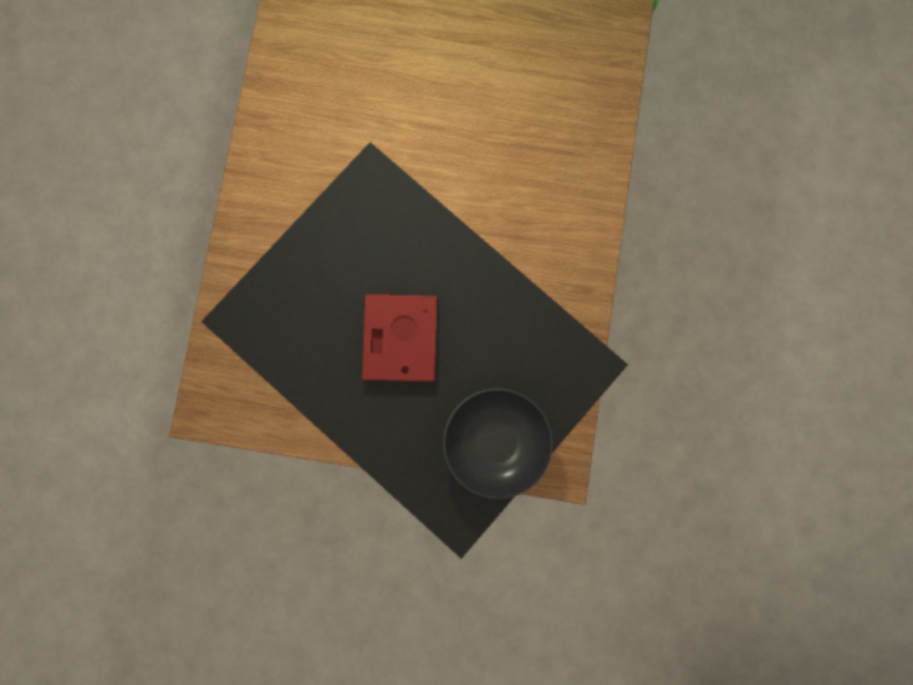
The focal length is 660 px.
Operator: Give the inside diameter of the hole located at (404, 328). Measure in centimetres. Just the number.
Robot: 4.6
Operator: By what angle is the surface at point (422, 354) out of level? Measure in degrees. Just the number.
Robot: 0
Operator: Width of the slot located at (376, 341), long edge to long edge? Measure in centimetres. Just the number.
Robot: 2.0
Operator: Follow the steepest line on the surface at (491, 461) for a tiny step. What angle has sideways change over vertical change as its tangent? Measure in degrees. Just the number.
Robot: 86
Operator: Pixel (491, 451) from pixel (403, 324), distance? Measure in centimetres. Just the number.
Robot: 27.0
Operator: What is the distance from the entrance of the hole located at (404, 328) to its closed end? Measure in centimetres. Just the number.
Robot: 0.5
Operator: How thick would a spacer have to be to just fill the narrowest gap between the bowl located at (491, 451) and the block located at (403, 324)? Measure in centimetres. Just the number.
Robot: 6.3
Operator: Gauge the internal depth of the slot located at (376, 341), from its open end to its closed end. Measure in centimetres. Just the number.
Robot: 1.7
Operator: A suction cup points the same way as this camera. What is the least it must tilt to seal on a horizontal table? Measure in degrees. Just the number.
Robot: 6
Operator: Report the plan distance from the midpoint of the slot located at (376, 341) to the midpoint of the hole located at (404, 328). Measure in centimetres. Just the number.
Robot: 5.2
